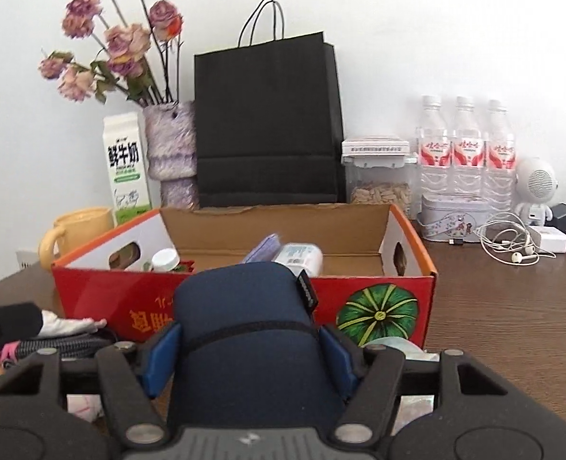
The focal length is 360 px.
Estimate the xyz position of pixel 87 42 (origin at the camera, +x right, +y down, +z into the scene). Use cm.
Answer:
(-52.2, -52.6, 76.9)

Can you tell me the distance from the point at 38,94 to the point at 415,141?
107.9cm

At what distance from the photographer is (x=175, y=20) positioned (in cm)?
46.4

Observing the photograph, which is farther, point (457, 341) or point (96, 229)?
point (96, 229)

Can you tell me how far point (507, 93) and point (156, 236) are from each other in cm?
65.2

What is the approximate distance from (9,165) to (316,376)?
1.393 m

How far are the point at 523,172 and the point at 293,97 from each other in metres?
0.422

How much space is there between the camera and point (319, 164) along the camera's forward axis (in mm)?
566

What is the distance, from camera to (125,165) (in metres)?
0.626

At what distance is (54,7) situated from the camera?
2.549ft

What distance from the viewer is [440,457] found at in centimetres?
4.6

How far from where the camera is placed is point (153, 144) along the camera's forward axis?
2.101ft

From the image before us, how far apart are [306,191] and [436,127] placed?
26.0 centimetres

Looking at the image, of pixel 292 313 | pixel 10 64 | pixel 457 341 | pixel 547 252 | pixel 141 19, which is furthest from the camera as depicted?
pixel 10 64

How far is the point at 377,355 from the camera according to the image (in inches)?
3.61

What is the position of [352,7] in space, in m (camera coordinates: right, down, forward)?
(0.141, -0.422, 0.572)

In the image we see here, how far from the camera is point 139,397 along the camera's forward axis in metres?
0.065

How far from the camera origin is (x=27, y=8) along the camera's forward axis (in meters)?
0.806

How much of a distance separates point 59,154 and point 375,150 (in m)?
0.910

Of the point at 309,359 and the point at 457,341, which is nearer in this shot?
the point at 309,359

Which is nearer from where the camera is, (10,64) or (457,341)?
(457,341)

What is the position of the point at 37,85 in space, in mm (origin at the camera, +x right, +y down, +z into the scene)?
(-766, -478, 868)

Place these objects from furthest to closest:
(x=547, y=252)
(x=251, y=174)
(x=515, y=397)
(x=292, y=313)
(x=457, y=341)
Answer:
(x=251, y=174) → (x=547, y=252) → (x=457, y=341) → (x=292, y=313) → (x=515, y=397)
